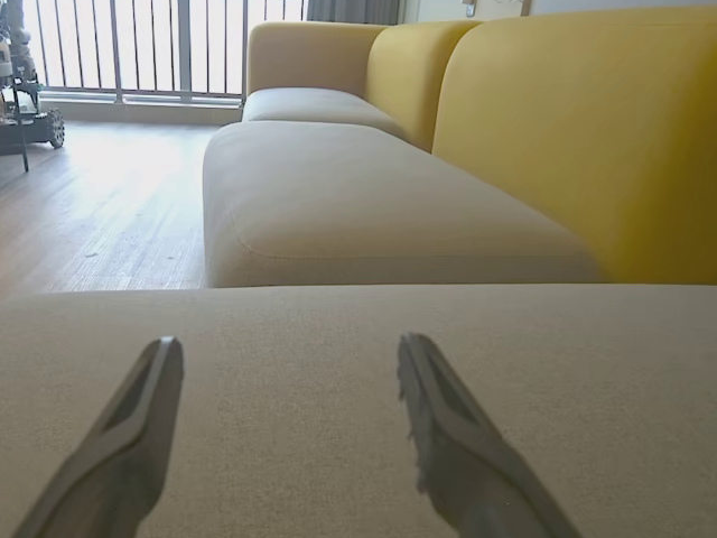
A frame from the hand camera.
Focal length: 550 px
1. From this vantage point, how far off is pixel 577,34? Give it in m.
1.095 m
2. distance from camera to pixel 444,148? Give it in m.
1.732 m
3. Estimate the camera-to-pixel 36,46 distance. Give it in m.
3.697 m
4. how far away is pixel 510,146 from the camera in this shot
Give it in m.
1.277 m
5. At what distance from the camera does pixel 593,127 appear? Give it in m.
0.982 m
